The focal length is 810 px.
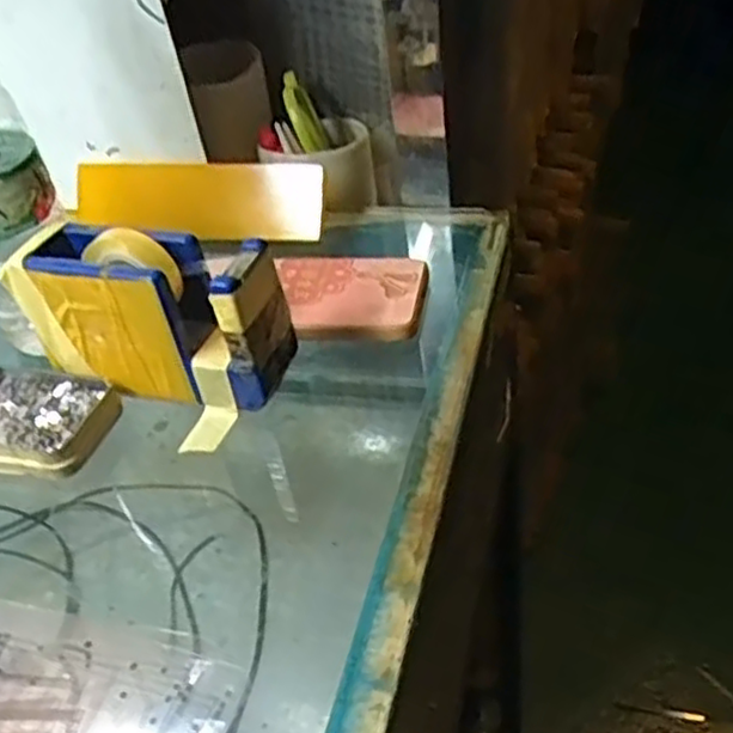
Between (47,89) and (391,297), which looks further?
(47,89)

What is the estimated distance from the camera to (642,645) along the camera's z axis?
112.0 centimetres

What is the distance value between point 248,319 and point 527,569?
85.3cm

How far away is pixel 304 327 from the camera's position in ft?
1.607

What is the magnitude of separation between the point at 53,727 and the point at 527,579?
927 millimetres

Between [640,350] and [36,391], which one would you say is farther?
[640,350]

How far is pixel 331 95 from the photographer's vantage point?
26.92 inches

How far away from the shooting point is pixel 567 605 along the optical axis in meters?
1.134

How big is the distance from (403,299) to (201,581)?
0.254m

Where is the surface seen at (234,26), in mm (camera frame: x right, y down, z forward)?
(-100, -260, 688)

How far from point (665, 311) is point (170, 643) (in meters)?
1.372

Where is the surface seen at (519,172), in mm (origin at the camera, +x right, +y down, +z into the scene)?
(137, -168, 739)

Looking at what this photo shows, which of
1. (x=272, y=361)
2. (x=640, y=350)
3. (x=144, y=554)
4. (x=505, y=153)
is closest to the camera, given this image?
(x=272, y=361)

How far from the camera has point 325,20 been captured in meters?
0.649

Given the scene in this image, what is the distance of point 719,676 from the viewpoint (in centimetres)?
108.0

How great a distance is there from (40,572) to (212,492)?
0.444 ft

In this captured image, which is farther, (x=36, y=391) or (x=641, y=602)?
(x=641, y=602)

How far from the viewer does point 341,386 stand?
2.367ft

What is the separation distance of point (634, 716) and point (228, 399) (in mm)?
903

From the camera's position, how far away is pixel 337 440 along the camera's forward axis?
68.3cm

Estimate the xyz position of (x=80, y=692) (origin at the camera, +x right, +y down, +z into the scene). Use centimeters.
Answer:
(-11.5, 13.2, 32.0)

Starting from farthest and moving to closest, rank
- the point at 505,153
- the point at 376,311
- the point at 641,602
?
the point at 641,602, the point at 505,153, the point at 376,311

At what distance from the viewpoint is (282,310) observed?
0.443 metres
